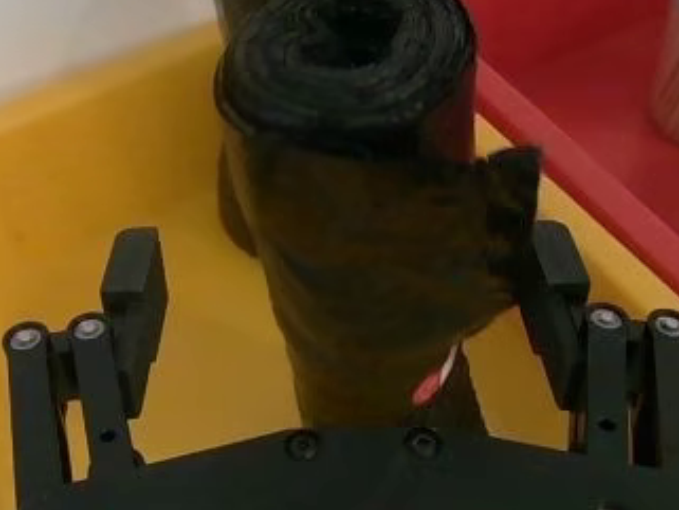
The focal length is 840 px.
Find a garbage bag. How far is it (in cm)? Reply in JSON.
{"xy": [356, 195], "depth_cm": 13.6}
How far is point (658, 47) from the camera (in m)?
0.386
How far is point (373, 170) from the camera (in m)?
0.132
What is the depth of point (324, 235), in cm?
14.4
